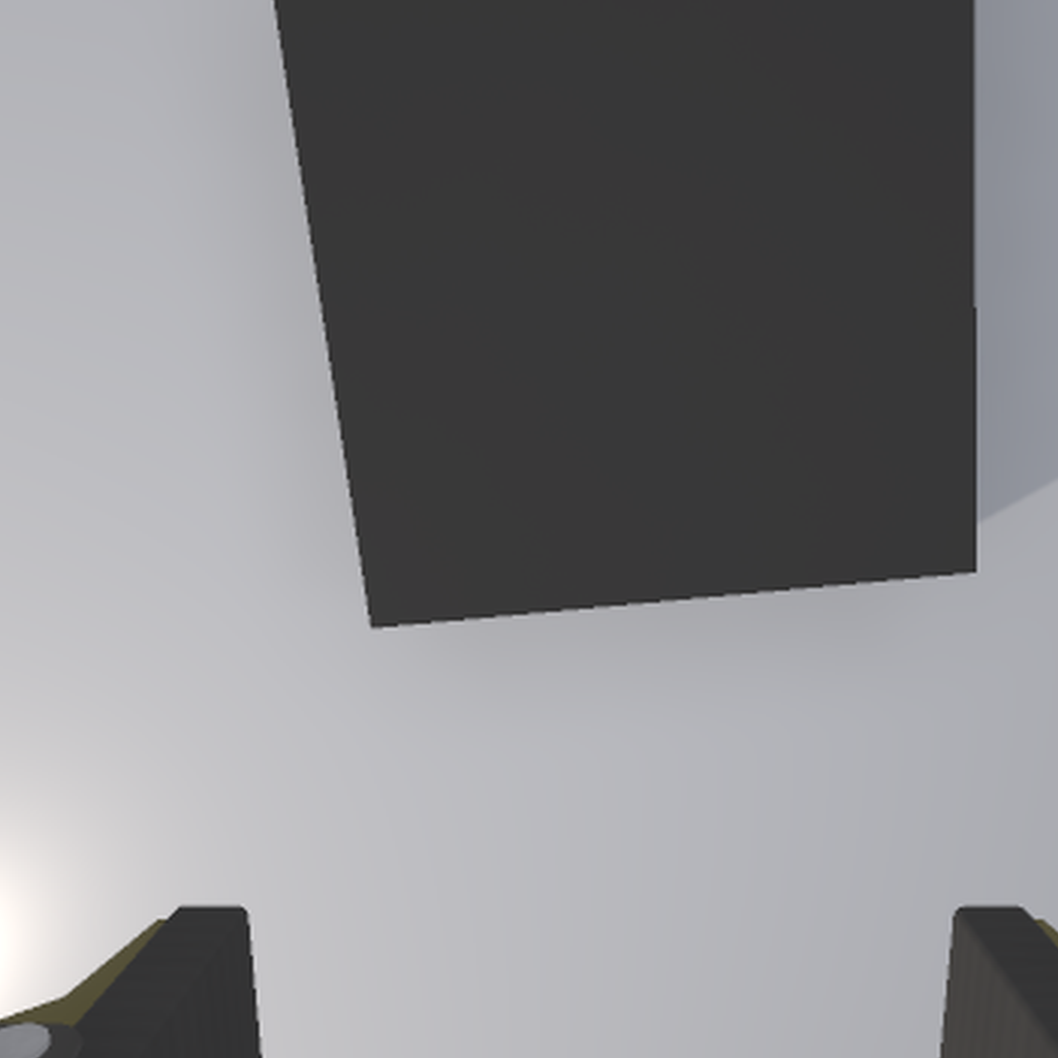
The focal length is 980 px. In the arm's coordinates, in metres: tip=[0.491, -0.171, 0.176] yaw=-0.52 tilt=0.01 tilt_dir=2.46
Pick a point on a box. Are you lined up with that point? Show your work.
Box: pixel (640, 263)
Spot straight below the gripper: (606, 658)
Error right in the picture ≈ 0.006 m
Error up in the picture ≈ 0.082 m
Picture right, in the arm's axes = (cos(yaw), sin(yaw)) = (cos(-0.52), sin(-0.52)) = (0.868, -0.497)
Picture up, in the arm's axes = (-sin(yaw), cos(yaw)) = (0.497, 0.868)
Move = error right * picture right + error up * picture up = 0.006 * (0.868, -0.497) + 0.082 * (0.497, 0.868) = (0.046, 0.068) m
Goal = tip + move = (0.491, -0.171) + (0.046, 0.068) = (0.537, -0.103) m
Length of the move = sqrt(0.046^2 + 0.068^2) = 0.082 m
Lined up (within 0.02 m)? 0.082 >= 0.02, so no
